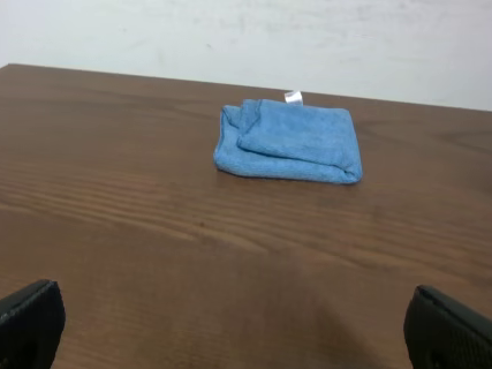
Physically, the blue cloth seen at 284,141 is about 15.5 centimeters in length.
